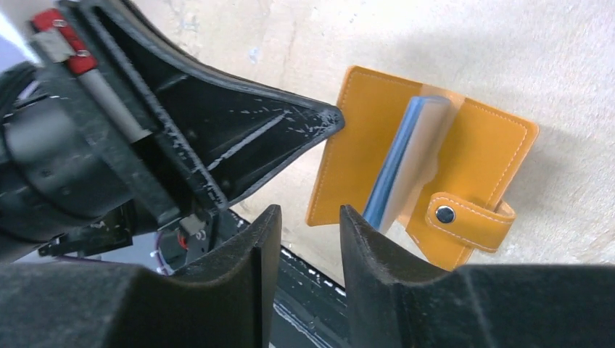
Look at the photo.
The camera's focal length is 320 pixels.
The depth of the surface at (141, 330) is 1.5 inches.
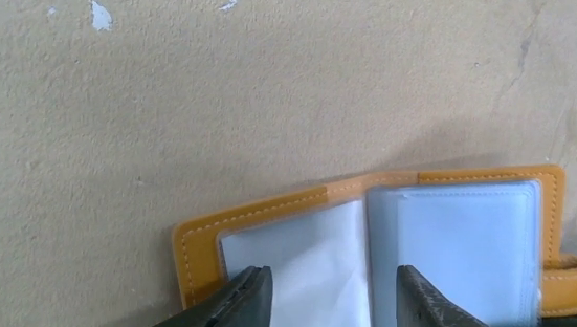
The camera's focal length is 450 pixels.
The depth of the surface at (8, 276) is 5.1 inches.
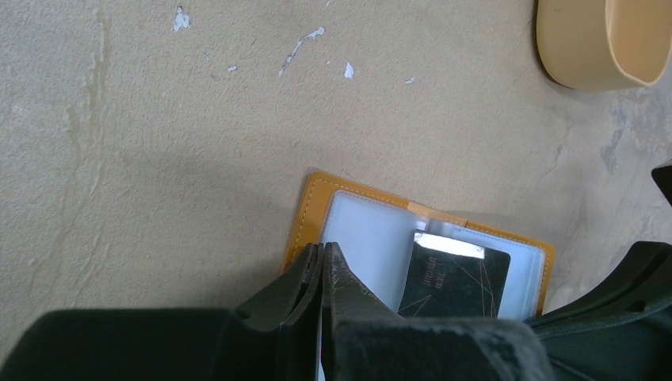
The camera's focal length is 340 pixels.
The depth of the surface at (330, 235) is 6.2 inches.
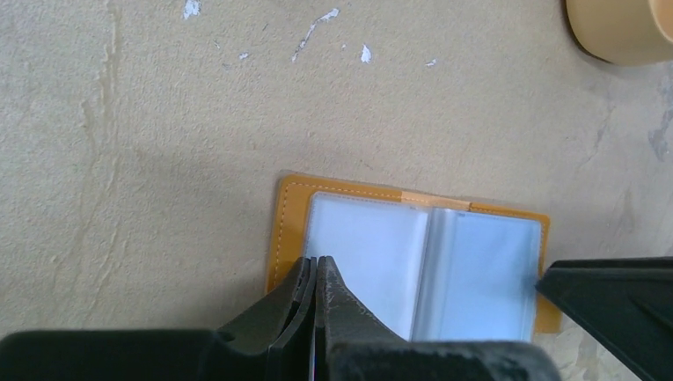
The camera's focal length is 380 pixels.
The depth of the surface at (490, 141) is 8.0 inches.
